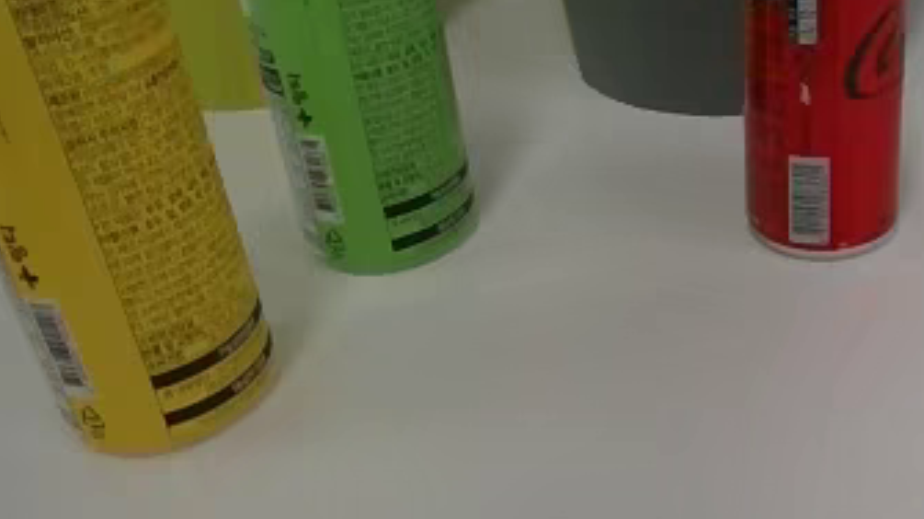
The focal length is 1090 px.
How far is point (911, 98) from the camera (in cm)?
47.1
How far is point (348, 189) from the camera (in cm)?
36.5
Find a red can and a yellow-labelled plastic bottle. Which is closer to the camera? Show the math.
Red can: at (826, 15), depth ≈ 32.0 cm
Yellow-labelled plastic bottle: at (75, 131), depth ≈ 26.1 cm
Depths: 26.1 < 32.0
Closer to the camera: yellow-labelled plastic bottle
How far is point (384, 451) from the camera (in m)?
0.30
